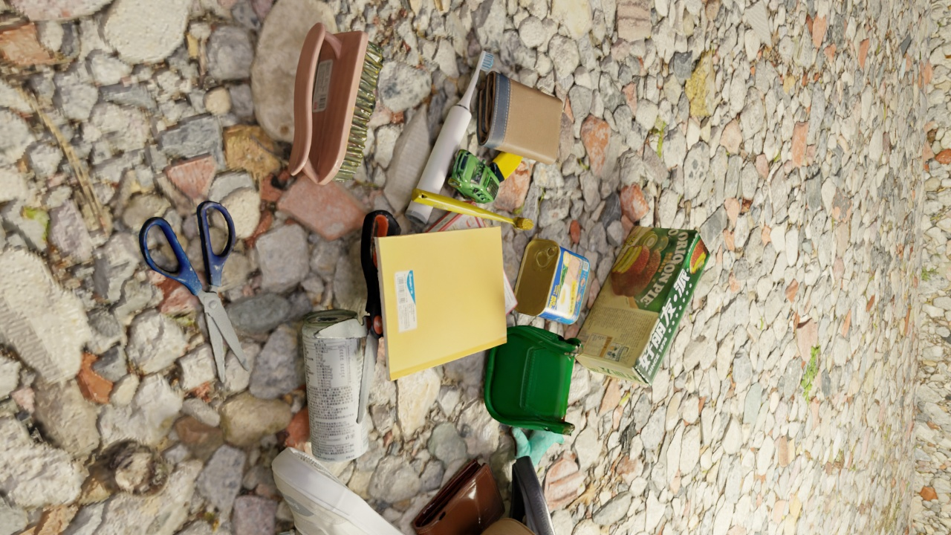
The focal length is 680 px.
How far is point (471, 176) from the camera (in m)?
0.774
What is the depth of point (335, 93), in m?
0.615
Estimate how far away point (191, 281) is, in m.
0.600
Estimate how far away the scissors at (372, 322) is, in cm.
69.6
